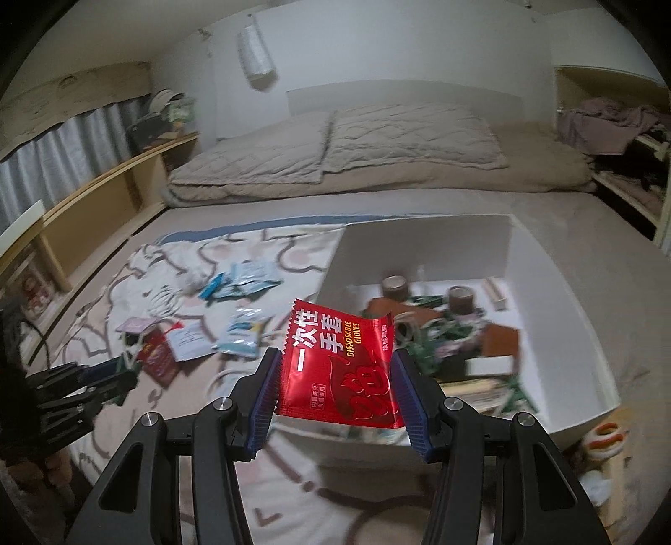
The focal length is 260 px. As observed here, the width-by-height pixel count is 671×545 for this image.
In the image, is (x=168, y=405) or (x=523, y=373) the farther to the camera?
(x=168, y=405)

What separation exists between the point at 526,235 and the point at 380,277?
0.793ft

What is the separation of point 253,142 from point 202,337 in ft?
2.966

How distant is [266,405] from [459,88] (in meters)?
1.334

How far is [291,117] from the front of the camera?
1.041 meters

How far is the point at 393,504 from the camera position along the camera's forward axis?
176mm

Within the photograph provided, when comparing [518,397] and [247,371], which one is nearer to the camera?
[518,397]

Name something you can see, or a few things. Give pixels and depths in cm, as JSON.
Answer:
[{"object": "bed", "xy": [440, 206], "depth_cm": 67.0}, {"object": "red glove packet", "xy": [340, 373], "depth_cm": 11.4}, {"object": "white box", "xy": [545, 268], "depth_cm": 22.5}]

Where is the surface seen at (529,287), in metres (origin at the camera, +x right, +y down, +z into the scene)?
(0.252, -0.003, 0.274)

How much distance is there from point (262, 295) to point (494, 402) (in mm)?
393

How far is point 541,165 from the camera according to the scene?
0.684 meters

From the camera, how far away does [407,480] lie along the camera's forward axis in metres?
0.194

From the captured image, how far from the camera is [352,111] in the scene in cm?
88.1

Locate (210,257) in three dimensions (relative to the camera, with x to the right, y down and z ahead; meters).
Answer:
(-0.310, -0.079, 0.577)

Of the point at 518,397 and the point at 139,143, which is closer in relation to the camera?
the point at 518,397

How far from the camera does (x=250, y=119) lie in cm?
106.2

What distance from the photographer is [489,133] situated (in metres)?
0.748

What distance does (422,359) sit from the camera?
262mm
